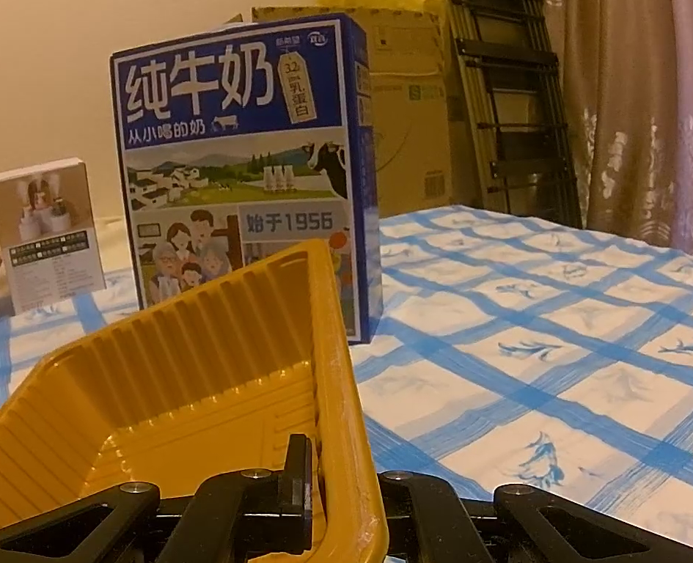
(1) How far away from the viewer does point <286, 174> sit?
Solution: About 0.443 meters
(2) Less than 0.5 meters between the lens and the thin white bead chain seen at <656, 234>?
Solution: Not in this picture
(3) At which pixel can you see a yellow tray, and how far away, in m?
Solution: <207, 369>, 0.334 meters
